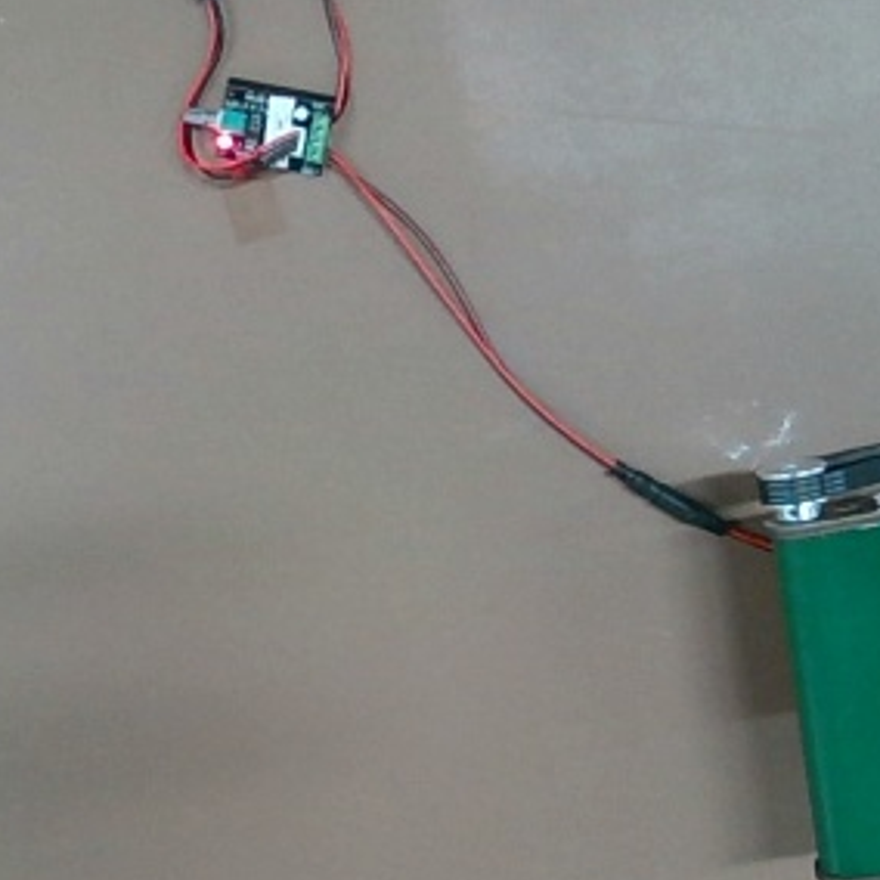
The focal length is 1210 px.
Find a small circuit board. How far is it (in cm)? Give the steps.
Location: (261, 113)
Endpoints: (216, 115), (329, 138)
Apparent span = sqrt((329 - 216)^2 + (138 - 115)^2) = 115 px
True span ≈ 5.0 cm
Depth = focal length * true span / apparent span = 1210 * 5.0 / 115 = 52.6 cm
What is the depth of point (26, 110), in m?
0.542
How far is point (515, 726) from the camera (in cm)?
57.2
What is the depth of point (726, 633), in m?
0.558
